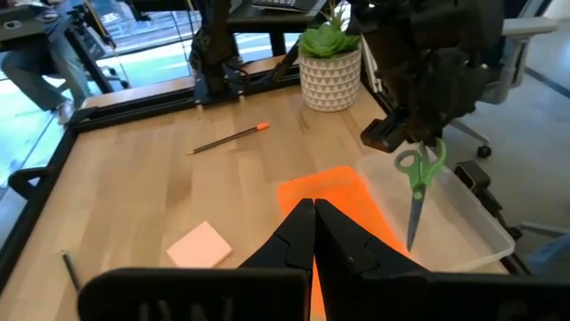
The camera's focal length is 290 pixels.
farther one between pixel (318, 176) and pixel (75, 119): Pixel (75, 119)
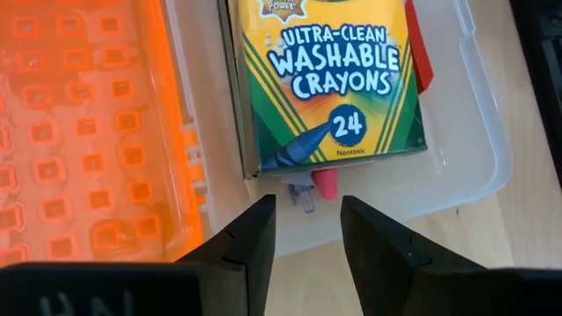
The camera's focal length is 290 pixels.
farther one between pixel (32, 141) and pixel (524, 135): Pixel (524, 135)
